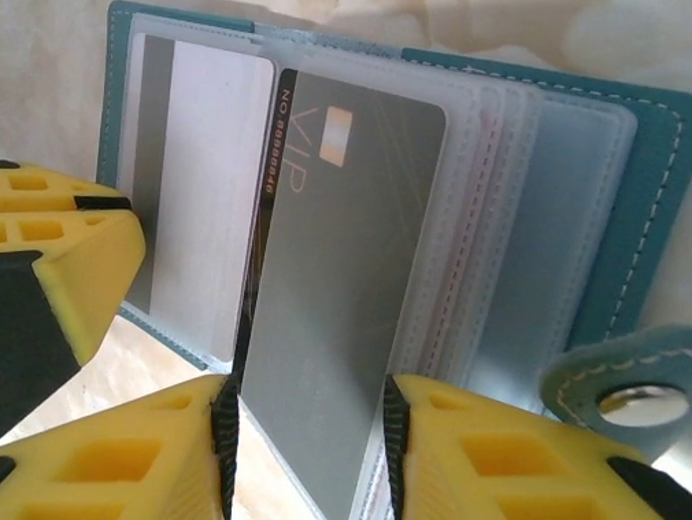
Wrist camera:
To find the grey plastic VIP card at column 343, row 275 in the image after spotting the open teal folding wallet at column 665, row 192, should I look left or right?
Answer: Left.
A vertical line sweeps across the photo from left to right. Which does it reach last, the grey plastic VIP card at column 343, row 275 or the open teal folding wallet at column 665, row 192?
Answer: The open teal folding wallet.
